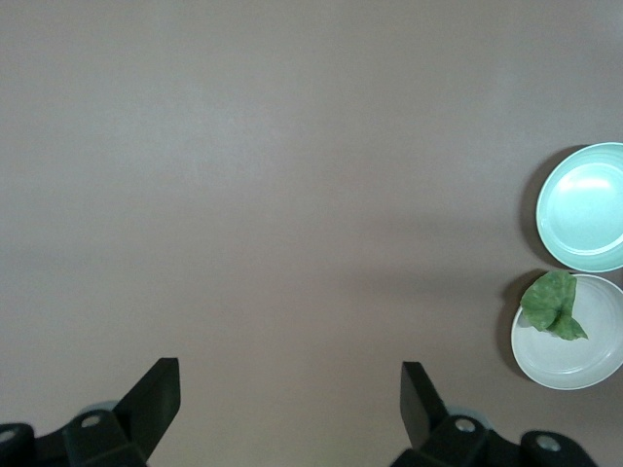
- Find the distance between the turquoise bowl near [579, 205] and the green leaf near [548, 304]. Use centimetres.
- 16.3 cm.
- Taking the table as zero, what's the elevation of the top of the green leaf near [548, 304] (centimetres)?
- 4.3 cm.
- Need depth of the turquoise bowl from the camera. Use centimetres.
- 58.9 cm.
